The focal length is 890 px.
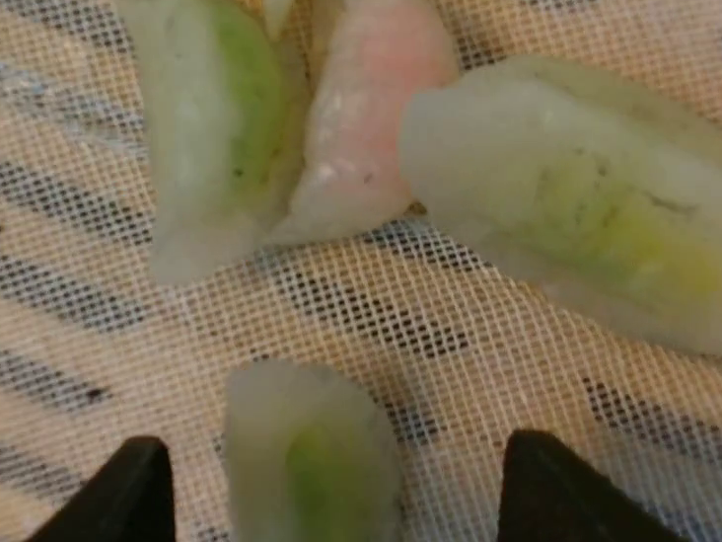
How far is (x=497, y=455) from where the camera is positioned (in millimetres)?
135

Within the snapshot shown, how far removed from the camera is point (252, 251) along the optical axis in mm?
134

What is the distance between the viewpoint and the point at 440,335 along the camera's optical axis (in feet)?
0.441

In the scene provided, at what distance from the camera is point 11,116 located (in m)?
0.137

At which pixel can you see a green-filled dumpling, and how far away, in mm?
(309, 479), 127 mm

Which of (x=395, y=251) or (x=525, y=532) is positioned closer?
(x=525, y=532)

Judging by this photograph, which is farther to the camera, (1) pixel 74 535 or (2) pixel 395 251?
(2) pixel 395 251

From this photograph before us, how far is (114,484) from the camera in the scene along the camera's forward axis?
0.321 feet

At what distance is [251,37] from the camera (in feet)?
0.412

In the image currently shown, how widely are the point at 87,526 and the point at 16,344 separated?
0.057 m

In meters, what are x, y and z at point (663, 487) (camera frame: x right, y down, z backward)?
(0.044, 0.031, -0.134)

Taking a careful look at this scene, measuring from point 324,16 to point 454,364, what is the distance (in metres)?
0.054

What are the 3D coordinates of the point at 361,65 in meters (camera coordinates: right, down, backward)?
(0.000, -0.028, -0.122)

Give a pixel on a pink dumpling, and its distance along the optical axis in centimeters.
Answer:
[374, 114], 12.1 centimeters

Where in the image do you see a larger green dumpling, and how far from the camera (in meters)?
(621, 222), 0.120 meters

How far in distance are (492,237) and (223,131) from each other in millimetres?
40

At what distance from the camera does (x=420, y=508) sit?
136 millimetres

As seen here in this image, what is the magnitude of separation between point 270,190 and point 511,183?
34 mm

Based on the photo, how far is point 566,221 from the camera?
0.121 meters
